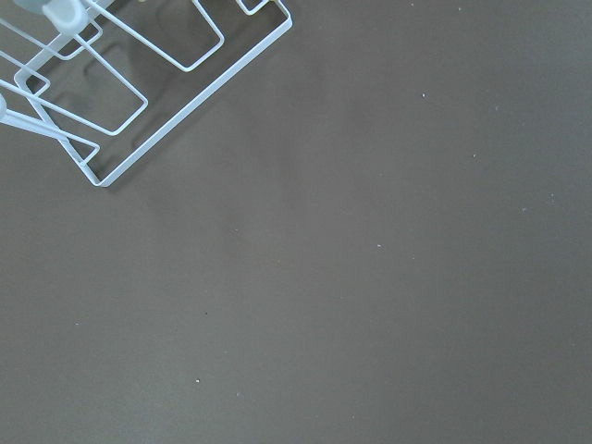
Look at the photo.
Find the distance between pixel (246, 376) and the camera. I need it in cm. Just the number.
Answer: 38.3
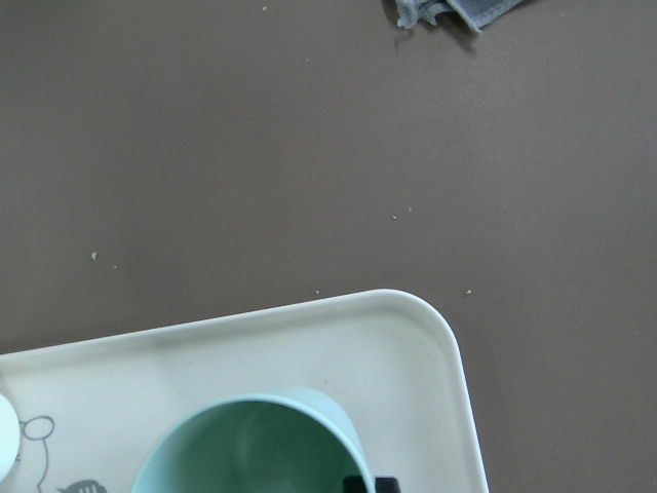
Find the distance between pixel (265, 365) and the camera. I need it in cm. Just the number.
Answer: 24.4
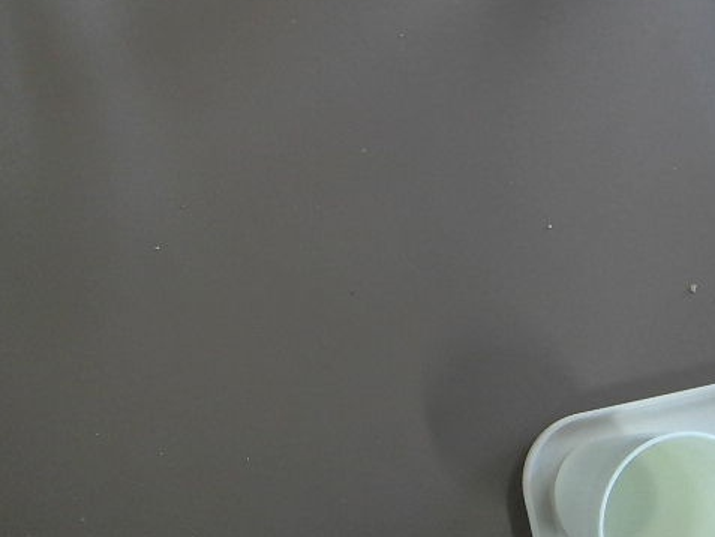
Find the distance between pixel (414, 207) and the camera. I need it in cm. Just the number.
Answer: 36.6
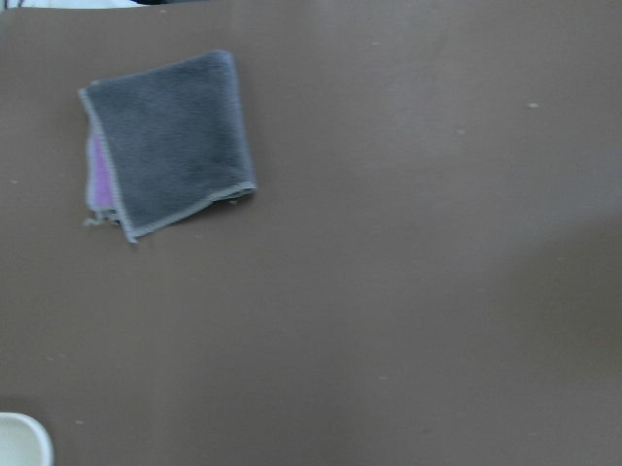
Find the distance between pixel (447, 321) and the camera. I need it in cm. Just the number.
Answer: 33.7
